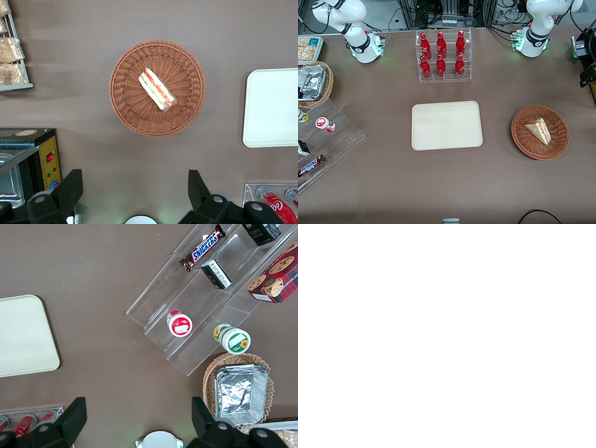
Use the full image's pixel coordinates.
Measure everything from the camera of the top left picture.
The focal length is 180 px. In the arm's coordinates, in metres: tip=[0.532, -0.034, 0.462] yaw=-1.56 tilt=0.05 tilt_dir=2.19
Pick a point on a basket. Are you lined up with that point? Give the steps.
Basket: pixel (125, 107)
Where the gripper would land: (151, 104)
Error right in the picture ≈ -0.084 m
Error up in the picture ≈ -0.008 m
Picture right, in the arm's axes = (cos(yaw), sin(yaw)) = (cos(-1.56), sin(-1.56)) = (0.011, -1.000)
Picture up, in the arm's axes = (-sin(yaw), cos(yaw)) = (1.000, 0.011)
Move = error right × picture right + error up × picture up = -0.084 × (0.011, -1.000) + (-0.008) × (1.000, 0.011) = (-0.009, 0.084) m
Goal = tip + move = (0.532, -0.034) + (-0.009, 0.084) = (0.523, 0.050) m
Length of the move = √((-0.009)² + 0.084²) = 0.084 m
Lined up (within 0.02 m)? 0.084 ≥ 0.02, so no
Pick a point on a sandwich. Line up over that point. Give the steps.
Sandwich: pixel (157, 89)
Where the gripper would land: (151, 104)
Error right in the picture ≈ 0.022 m
Error up in the picture ≈ 0.054 m
Picture right, in the arm's axes = (cos(yaw), sin(yaw)) = (cos(-1.56), sin(-1.56)) = (0.011, -1.000)
Picture up, in the arm's axes = (-sin(yaw), cos(yaw)) = (1.000, 0.011)
Move = error right × picture right + error up × picture up = 0.022 × (0.011, -1.000) + 0.054 × (1.000, 0.011) = (0.054, -0.021) m
Goal = tip + move = (0.532, -0.034) + (0.054, -0.021) = (0.586, -0.055) m
Length of the move = √(0.054² + (-0.021)²) = 0.058 m
Already lined up (within 0.02 m)? 0.058 ≥ 0.02, so no
